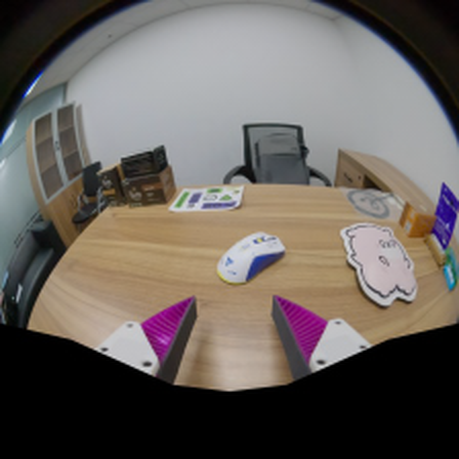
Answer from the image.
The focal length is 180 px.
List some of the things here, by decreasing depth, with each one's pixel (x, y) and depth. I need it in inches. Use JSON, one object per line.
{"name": "black mesh office chair", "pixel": [93, 187], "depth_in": 62.9}
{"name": "black mesh office chair", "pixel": [273, 152], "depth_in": 39.9}
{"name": "white sticker sheet", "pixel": [218, 197], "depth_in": 20.0}
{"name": "brown cardboard box", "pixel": [140, 191], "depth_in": 19.4}
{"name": "brown cardboard box", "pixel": [111, 177], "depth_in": 19.2}
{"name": "white blue computer mouse", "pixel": [248, 257], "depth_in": 10.8}

